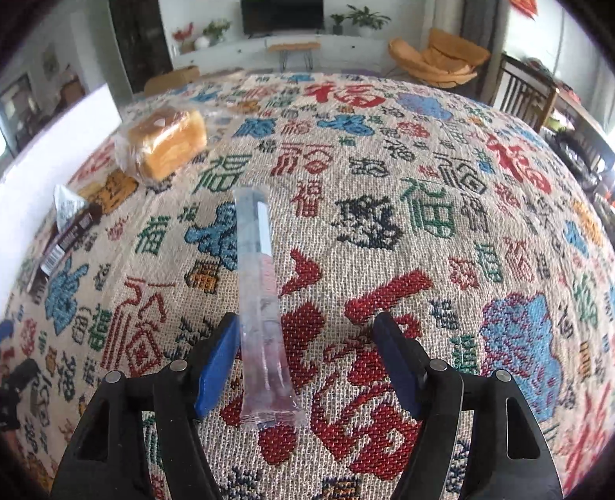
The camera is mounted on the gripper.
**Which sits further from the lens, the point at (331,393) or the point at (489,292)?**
point at (489,292)

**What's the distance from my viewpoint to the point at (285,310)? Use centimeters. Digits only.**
12.6

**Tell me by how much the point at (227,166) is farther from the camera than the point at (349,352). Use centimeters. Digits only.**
8.6

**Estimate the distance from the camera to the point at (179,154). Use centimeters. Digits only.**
19.0

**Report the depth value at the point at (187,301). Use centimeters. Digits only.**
12.8

